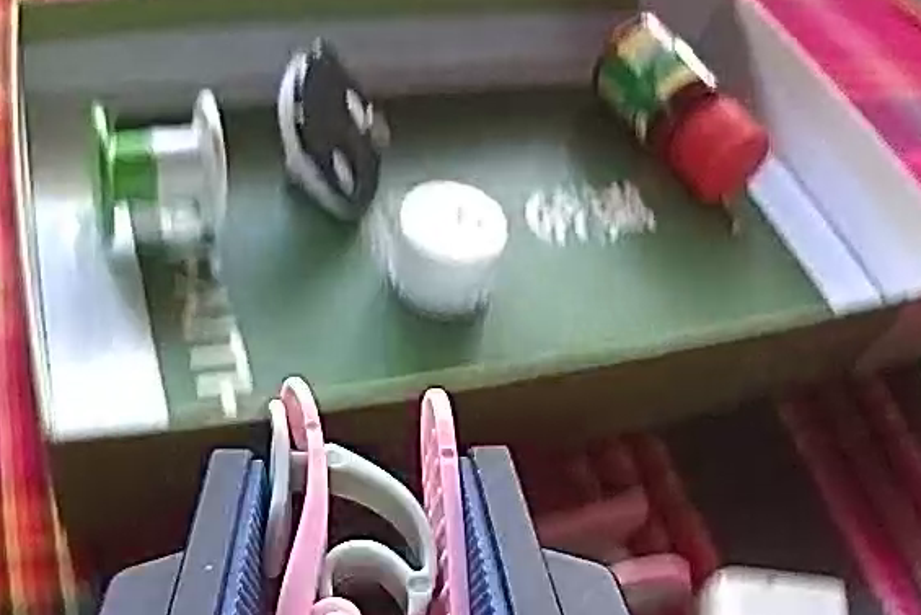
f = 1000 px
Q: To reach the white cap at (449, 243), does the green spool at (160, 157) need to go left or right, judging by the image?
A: right
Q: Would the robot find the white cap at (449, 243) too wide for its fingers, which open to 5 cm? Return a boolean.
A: false
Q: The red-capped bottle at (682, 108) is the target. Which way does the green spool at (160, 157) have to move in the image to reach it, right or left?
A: right
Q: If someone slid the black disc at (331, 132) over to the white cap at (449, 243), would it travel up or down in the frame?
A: down
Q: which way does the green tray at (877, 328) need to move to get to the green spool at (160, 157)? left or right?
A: left
